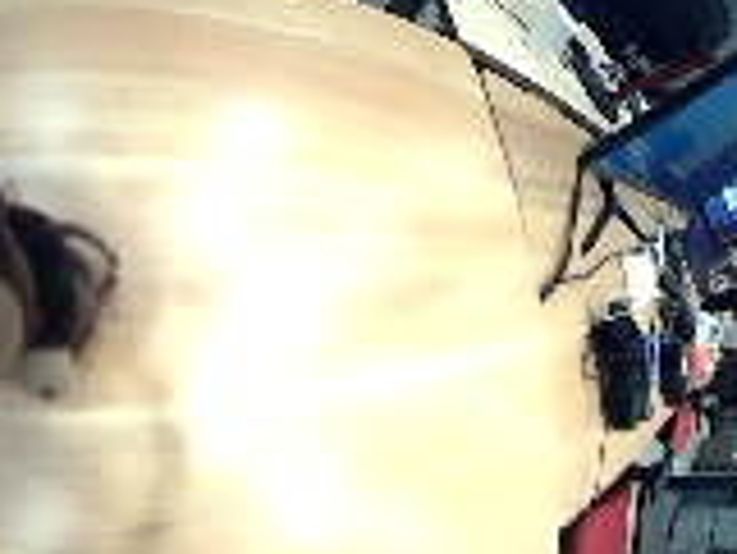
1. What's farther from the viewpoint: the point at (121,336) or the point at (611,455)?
The point at (611,455)
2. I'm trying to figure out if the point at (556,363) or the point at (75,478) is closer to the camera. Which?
The point at (75,478)
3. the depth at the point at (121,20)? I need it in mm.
Roughly 205 millimetres
